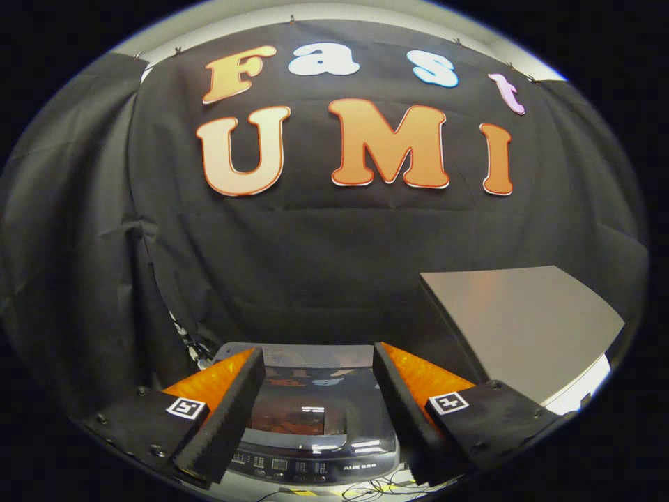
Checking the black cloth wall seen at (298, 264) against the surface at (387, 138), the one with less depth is the surface at (387, 138).
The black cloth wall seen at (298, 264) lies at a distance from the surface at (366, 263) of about 218mm.
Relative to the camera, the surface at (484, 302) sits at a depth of 278mm.
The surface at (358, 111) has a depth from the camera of 553mm.
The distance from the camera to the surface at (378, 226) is 685mm.
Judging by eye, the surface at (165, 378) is 604mm from the camera.
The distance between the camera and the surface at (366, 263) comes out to 729mm.
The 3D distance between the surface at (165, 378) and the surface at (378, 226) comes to 1083mm.
